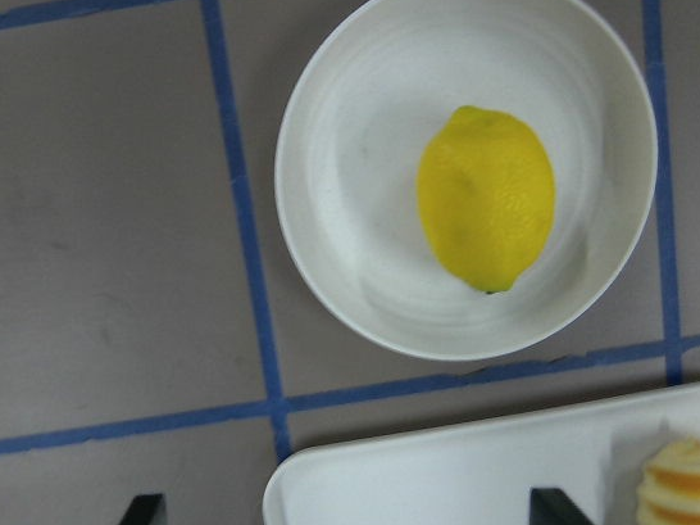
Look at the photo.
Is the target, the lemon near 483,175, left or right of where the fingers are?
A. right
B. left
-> A
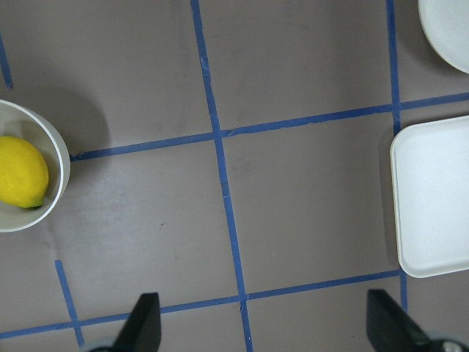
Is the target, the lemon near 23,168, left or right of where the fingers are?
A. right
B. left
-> B
